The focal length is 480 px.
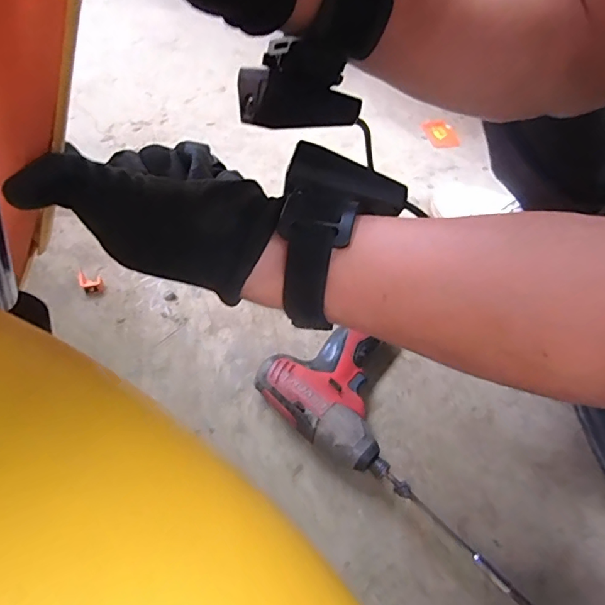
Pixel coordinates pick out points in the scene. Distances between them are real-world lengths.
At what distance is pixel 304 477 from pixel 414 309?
1.067ft

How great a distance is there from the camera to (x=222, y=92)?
90.3 centimetres

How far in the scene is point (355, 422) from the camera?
0.466 meters

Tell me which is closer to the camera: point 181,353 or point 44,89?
point 44,89

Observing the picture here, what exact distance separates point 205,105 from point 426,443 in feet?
2.296

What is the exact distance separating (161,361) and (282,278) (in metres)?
0.360

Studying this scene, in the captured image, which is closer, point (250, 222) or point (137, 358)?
point (250, 222)

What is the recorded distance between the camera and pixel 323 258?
22.6 centimetres

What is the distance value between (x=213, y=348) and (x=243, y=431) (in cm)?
11.0

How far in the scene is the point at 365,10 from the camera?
0.229 metres

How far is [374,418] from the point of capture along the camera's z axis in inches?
20.48

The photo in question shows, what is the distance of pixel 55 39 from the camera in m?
0.184

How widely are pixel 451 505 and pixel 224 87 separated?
31.96 inches

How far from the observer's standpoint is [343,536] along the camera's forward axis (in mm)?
443

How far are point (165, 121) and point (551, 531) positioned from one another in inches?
32.21

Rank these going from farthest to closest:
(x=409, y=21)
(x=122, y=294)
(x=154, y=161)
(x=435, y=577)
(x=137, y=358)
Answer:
(x=122, y=294) > (x=137, y=358) > (x=435, y=577) > (x=154, y=161) > (x=409, y=21)

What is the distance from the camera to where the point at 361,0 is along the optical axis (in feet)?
0.743

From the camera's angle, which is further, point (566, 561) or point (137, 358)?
point (137, 358)

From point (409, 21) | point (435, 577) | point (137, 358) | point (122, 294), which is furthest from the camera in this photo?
point (122, 294)

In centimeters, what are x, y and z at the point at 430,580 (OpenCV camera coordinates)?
(11.7, 25.5, 43.8)

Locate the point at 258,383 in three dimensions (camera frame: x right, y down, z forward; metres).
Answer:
(-0.046, 0.086, 0.507)

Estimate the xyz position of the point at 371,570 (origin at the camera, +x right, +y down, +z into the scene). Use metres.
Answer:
(0.062, 0.241, 0.429)

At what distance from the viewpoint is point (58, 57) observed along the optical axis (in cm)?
19.2
